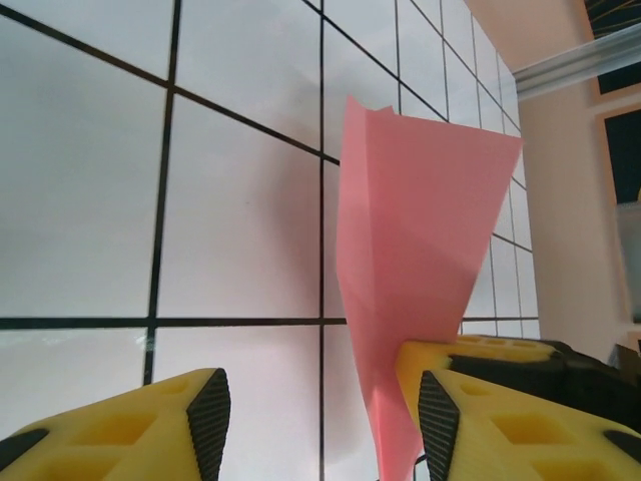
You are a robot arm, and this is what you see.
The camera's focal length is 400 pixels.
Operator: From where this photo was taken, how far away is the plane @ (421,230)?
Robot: 164 mm.
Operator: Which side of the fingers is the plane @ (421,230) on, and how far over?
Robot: Right 41 mm.
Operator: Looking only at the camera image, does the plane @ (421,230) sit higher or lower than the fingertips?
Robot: Higher.
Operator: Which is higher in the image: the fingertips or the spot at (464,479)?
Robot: The fingertips.
